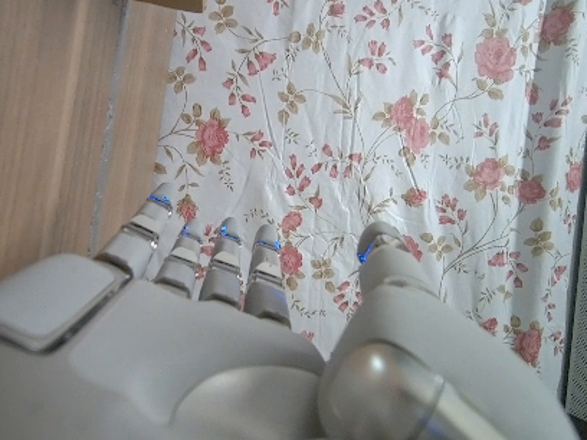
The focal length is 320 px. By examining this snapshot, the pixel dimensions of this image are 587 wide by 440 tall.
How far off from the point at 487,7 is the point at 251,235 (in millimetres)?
606

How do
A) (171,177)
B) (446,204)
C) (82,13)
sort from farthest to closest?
(446,204) > (171,177) > (82,13)

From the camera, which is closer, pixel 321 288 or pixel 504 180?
pixel 321 288

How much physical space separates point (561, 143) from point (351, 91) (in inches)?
17.26

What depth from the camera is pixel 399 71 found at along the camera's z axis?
655 mm

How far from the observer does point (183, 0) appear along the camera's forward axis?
0.767 feet

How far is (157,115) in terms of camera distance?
18.43 inches

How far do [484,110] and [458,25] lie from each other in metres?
0.16

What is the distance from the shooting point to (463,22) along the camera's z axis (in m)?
0.69

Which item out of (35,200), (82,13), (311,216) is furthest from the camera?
(311,216)

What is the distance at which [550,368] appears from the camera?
0.75m

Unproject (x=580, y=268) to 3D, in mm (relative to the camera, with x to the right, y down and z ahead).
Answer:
(1070, 175, 1436)

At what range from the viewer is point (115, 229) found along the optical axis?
0.31 m

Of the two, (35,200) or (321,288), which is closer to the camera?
(35,200)

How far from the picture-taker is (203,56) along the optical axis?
546 mm

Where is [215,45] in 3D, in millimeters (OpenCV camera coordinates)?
(-140, -282, 553)

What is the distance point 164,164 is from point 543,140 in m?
0.75

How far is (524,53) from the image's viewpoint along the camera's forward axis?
714mm

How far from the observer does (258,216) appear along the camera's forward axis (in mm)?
575

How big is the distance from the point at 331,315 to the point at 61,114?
54.2 centimetres

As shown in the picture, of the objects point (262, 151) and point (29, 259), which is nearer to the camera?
point (29, 259)

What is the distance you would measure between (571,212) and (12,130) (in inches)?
37.02

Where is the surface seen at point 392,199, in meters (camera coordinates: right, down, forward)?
(0.179, -0.035, 0.652)
